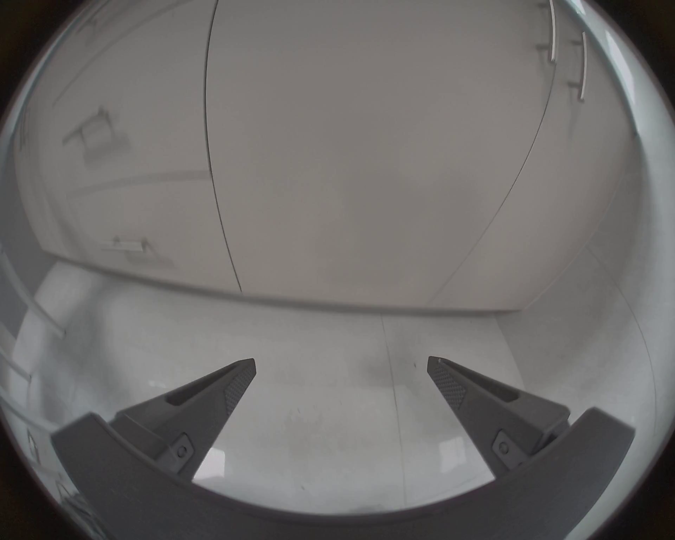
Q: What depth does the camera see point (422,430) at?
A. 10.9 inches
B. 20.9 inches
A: A
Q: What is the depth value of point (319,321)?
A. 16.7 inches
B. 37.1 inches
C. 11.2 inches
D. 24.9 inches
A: A
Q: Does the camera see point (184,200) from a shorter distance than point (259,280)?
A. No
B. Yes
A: B
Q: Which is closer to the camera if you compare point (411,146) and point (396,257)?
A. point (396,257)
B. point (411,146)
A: B
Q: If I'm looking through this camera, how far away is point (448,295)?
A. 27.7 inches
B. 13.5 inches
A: B
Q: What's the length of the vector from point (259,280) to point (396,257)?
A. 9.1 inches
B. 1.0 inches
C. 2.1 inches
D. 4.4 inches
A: A
